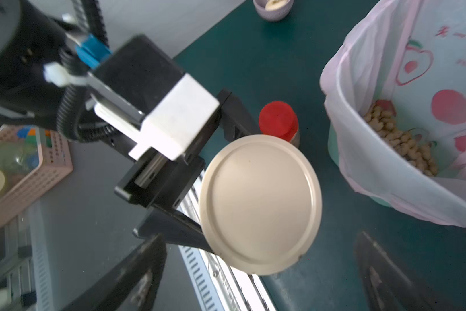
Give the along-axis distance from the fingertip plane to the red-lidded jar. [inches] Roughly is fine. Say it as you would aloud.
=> ten inches
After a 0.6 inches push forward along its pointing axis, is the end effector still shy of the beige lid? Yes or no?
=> yes
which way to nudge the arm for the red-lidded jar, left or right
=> right
